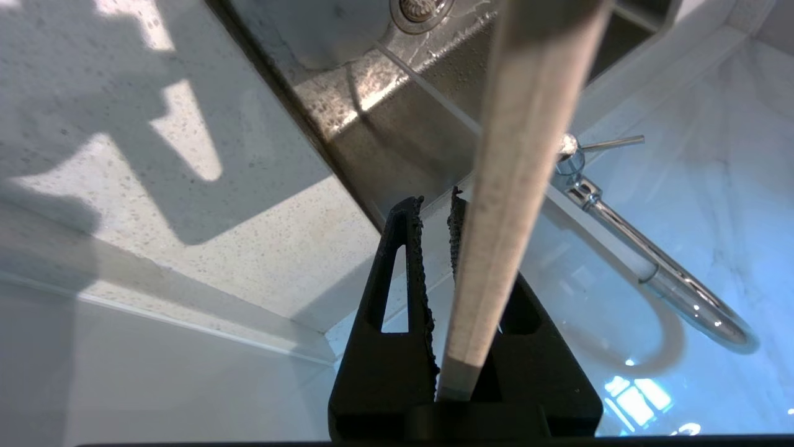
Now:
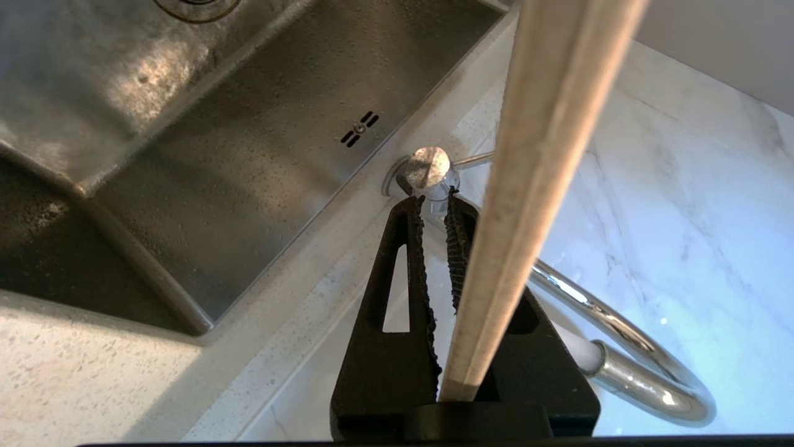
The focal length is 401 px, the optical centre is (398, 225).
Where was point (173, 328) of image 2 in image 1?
[374, 224]
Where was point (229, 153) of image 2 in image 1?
[417, 124]
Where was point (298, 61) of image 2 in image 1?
[474, 63]
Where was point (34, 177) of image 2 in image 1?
[308, 124]
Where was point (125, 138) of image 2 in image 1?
[355, 107]
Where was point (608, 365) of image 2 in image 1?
[658, 275]
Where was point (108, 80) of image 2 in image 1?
[357, 69]
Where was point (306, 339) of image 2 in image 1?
[445, 265]
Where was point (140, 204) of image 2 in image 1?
[358, 150]
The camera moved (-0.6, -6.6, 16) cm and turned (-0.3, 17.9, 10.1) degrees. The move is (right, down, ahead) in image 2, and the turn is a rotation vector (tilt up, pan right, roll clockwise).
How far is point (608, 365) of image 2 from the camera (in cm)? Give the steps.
Match in image 1: (658, 275)
Lens distortion: small
Without the rotation = (658, 275) rotated by (0.3, -17.9, -10.1) degrees = (510, 236)
Shift in y = 236 - 365 = -129 px
Pixels from centre = 236 - 225 = 11 px
Depth = (focal length × move down - pixels from centre × move ahead) / shift = (401 × (-6.6) - 11 × 16) / (-129) = (-2646.6 - 176) / (-129) = -2822.6 / (-129) = 21.9 cm
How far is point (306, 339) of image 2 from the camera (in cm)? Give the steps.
Match in image 1: (445, 265)
Lens distortion: small
Without the rotation = (445, 265) rotated by (0.3, -17.9, -10.1) degrees = (325, 265)
Shift in y = 265 - 339 = -74 px
Pixels from centre = 265 - 225 = 40 px
Depth = (focal length × move down - pixels from centre × move ahead) / shift = (401 × (-6.6) - 40 × 16) / (-74) = (-2646.6 - 640) / (-74) = -3286.6 / (-74) = 44.4 cm
